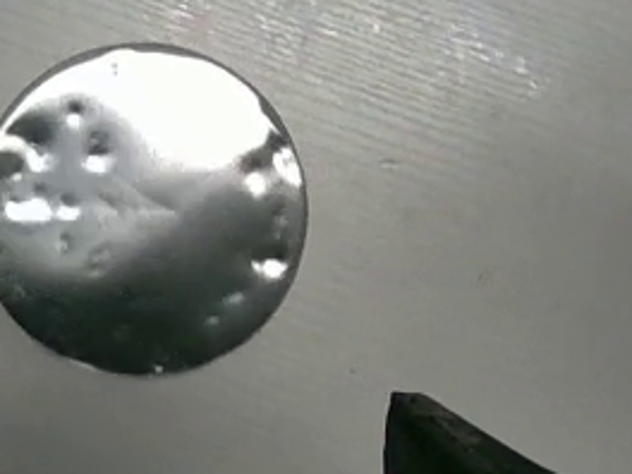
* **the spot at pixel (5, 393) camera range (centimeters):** 30.0
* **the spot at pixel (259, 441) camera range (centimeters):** 31.5
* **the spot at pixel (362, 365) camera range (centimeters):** 31.8
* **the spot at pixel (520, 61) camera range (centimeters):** 31.9
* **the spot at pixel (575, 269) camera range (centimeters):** 32.7
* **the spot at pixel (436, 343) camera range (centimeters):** 32.2
